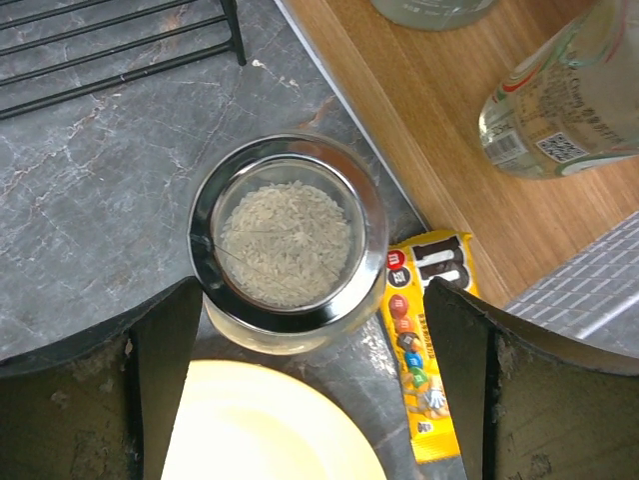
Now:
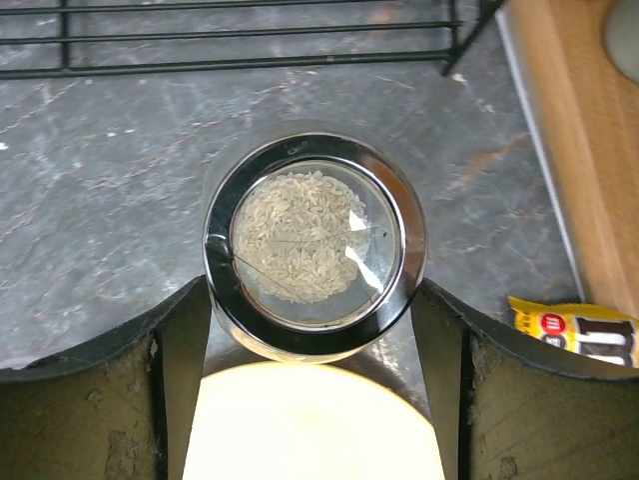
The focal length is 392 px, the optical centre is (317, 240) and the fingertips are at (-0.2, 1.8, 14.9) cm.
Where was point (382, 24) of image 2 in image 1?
[167, 31]
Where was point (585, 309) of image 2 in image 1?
[424, 237]
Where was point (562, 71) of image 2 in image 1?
[342, 32]
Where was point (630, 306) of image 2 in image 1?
[465, 223]
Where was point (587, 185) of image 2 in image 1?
[395, 127]
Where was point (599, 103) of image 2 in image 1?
[383, 52]
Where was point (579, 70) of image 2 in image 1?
[357, 28]
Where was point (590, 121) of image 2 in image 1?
[380, 70]
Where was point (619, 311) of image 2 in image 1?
[455, 230]
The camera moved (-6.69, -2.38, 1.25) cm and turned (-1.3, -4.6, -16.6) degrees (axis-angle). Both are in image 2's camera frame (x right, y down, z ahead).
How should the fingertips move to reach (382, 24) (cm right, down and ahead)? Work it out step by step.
Same point in image 1: (167, 31)
Lens distortion: small
Without the rotation = (167, 31) rotated by (1.3, 4.6, 16.6) degrees = (266, -6)
Shift in x = 266 - 382 = -116 px
Pixels from centre = 266 - 317 = -51 px
Depth = (focal length × move right - pixels from centre × move ahead) / shift = (392 × (-6.69) - (-51) × 1.25) / (-116) = (-2622.48 - (-63.75)) / (-116) = -2558.73 / (-116) = 22.1 cm
Right of the camera = (x - centre x) × depth / focal length = (382 - 317) × 22.1 / 392 = 3.7 cm
Down from the camera = (y - centre y) × depth / focal length = (24 - 240) × 22.1 / 392 = -12.2 cm
Offset = (right, down, depth) - fingertips = (3.7, -12.2, 22.1) - (-0.2, 1.8, 14.9) = (3.9, -14.0, 7.2) cm
Is that point where the fingertips would close? no
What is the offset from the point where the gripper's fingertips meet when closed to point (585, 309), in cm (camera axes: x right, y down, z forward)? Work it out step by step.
Same point in image 1: (424, 237)
Lens distortion: small
Without the rotation = (424, 237) rotated by (1.3, 4.6, 16.6) degrees = (456, 264)
Shift in x = 456 - 585 = -129 px
Pixels from centre = 456 - 317 = 139 px
Depth = (focal length × move right - pixels from centre × move ahead) / shift = (392 × (-6.69) - 139 × 1.25) / (-129) = (-2622.48 - 173.75) / (-129) = -2796.23 / (-129) = 21.7 cm
Right of the camera ≈ 15.1 cm
Down from the camera ≈ 3.8 cm
Offset = (right, down, depth) - fingertips = (15.1, 3.8, 21.7) - (-0.2, 1.8, 14.9) = (15.3, 2.0, 6.8) cm
Is that point where the fingertips would close? no
